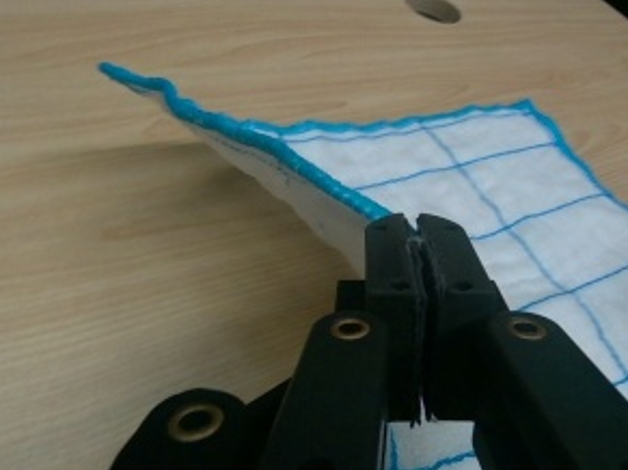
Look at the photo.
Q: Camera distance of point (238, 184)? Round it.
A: It's 9 inches away.
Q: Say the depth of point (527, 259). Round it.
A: It's about 9 inches away.
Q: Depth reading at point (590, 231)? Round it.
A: The depth is 10 inches.
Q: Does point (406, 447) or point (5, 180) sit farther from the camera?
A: The more distant is point (5, 180).
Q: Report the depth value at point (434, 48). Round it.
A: The camera is 13 inches from point (434, 48).
